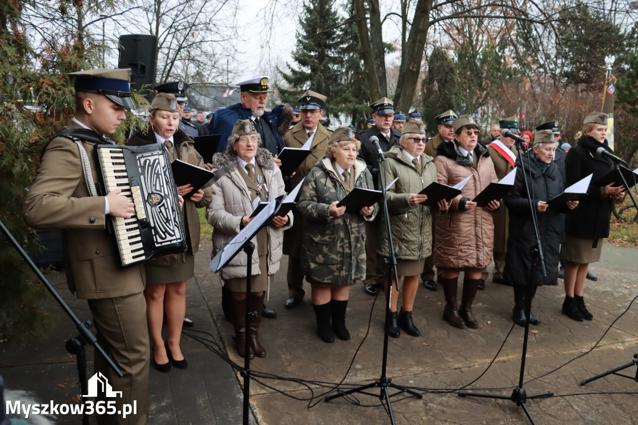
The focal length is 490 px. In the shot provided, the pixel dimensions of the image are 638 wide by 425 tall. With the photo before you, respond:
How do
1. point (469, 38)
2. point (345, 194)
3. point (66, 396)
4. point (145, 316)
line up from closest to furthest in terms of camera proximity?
point (145, 316), point (66, 396), point (345, 194), point (469, 38)

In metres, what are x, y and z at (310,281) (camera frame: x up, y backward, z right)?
(-0.66, -4.68, -0.08)

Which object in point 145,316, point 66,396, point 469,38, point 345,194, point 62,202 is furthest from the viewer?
point 469,38

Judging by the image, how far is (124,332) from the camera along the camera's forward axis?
2816 mm

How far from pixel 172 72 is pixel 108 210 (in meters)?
17.8

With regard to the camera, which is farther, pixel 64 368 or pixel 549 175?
pixel 549 175

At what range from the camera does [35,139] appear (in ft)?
11.9

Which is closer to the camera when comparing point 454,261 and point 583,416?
point 583,416

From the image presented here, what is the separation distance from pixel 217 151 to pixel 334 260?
1.61 meters

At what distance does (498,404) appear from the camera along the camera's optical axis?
146 inches

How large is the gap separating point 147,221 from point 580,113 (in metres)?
17.4

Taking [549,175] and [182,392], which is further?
[549,175]

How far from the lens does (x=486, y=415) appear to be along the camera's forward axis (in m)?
3.55

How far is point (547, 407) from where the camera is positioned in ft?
12.1

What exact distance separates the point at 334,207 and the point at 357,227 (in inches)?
17.8

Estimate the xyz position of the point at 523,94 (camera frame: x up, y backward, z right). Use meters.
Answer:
(4.75, -19.64, 8.21)

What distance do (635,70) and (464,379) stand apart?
36.7 ft

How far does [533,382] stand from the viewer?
407 cm

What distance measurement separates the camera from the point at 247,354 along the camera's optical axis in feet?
9.46

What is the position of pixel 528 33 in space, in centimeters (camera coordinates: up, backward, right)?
(394, -1073, 461)

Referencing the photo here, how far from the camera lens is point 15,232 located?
3832 millimetres

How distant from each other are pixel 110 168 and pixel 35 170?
1.58 metres

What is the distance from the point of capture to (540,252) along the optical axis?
372 cm
